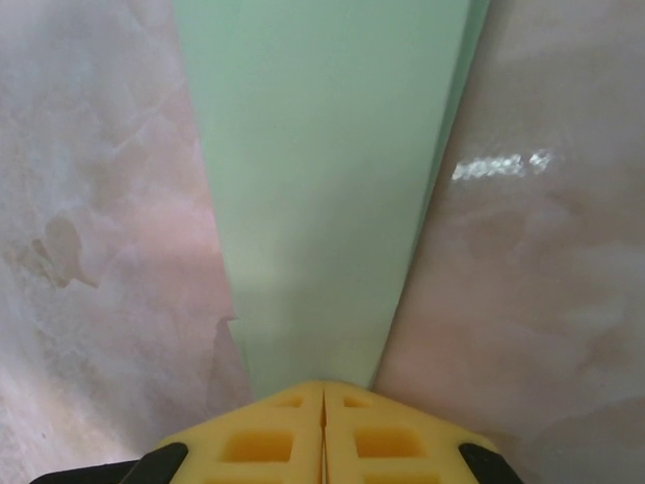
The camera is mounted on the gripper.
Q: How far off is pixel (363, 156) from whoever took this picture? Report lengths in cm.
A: approx. 7.3cm
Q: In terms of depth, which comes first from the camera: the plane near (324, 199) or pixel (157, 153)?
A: the plane near (324, 199)
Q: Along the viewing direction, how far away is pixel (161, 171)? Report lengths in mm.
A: approx. 107mm
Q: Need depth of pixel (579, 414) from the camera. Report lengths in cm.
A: approx. 6.5cm
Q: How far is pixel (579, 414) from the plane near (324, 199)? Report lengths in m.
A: approx. 0.057m
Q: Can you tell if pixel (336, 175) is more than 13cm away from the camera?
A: no
